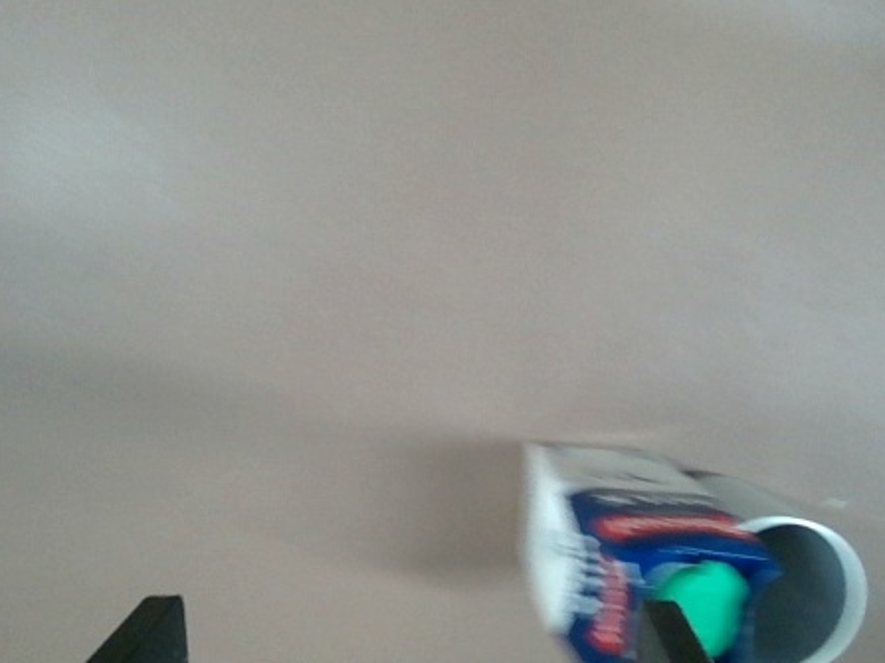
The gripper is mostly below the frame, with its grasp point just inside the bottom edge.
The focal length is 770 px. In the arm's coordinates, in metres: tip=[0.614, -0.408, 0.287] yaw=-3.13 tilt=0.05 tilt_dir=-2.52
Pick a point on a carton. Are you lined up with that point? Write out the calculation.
Carton: pixel (614, 592)
Spot straight below the gripper: (421, 431)
Gap right in the image ≈ 0.075 m
Gap up in the image ≈ -0.038 m
Image right, in the arm's axes = (cos(yaw), sin(yaw)) = (cos(-3.13), sin(-3.13)) = (-1.000, -0.012)
Image up, in the arm's axes = (-sin(yaw), cos(yaw)) = (0.012, -1.000)
Move = gap right * image right + gap up * image up = 0.075 * (-1.000, -0.012) + (-0.038) * (0.012, -1.000) = (-0.075, 0.037) m
Goal = tip + move = (0.614, -0.408) + (-0.075, 0.037) = (0.539, -0.371) m
Distance to move = sqrt((-0.075)^2 + 0.037^2) = 0.084 m
Lined up (within 0.02 m)? 0.084 >= 0.02, so no
